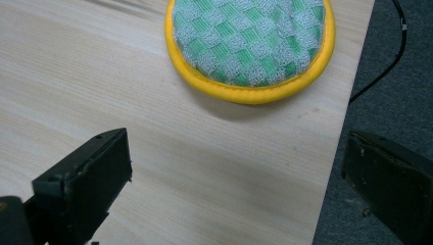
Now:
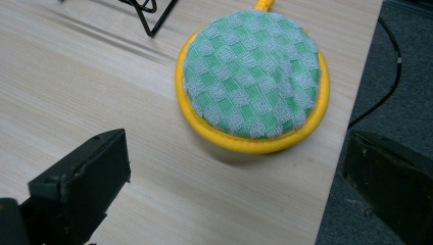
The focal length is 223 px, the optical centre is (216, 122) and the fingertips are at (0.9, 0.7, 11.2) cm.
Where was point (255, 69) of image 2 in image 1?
[251, 11]
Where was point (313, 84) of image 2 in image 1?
[316, 22]
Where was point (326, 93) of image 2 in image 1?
[331, 35]
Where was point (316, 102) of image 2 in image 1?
[320, 42]
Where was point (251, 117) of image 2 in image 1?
[249, 62]
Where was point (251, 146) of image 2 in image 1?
[251, 95]
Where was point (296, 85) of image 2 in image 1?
[297, 25]
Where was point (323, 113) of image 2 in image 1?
[329, 56]
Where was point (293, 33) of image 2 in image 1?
out of view
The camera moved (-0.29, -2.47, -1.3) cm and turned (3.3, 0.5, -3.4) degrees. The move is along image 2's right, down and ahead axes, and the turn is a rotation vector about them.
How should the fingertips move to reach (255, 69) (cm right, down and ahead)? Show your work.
Match in image 1: (251, 11)
Lens distortion: small
With the camera's turn undone = (251, 11) rotated by (-3.3, -0.5, 3.4) degrees = (254, 29)
Disparity in y = 29 - 69 = -40 px
Pixels from centre = 29 - 122 = -93 px
Depth = (focal length * move down - pixels from centre * move ahead) / disparity = (223 * (-2.47) - (-93) * (-1.3)) / (-40) = (-550.81 - 120.9) / (-40) = -671.71 / (-40) = 16.8 cm
Right of the camera = (x - centre x) * depth / focal length = (255 - 216) * 16.8 / 223 = 2.9 cm
Down from the camera = (y - centre y) * depth / focal length = (69 - 122) * 16.8 / 223 = -4.0 cm
From the fingertips = (right, down, depth) - fingertips = (2.9, -4.0, 16.8) - (0.9, 0.7, 11.2) = (2.0, -4.7, 5.6) cm
Would closing now pinch that exact spot? no
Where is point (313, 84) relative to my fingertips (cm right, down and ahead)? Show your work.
Match in image 1: (316, 22)
Lens distortion: small
With the camera's turn undone = (316, 22) rotated by (-3.3, -0.5, 3.4) degrees = (317, 43)
Disparity in y = 43 - 84 = -41 px
Pixels from centre = 43 - 122 = -79 px
Depth = (focal length * move down - pixels from centre * move ahead) / disparity = (223 * (-2.47) - (-79) * (-1.3)) / (-41) = (-550.81 - 102.7) / (-41) = -653.51 / (-41) = 15.9 cm
Right of the camera = (x - centre x) * depth / focal length = (313 - 216) * 15.9 / 223 = 6.9 cm
Down from the camera = (y - centre y) * depth / focal length = (84 - 122) * 15.9 / 223 = -2.7 cm
From the fingertips = (right, down, depth) - fingertips = (6.9, -2.7, 15.9) - (0.9, 0.7, 11.2) = (6.0, -3.4, 4.7) cm
Would closing now pinch that exact spot? no
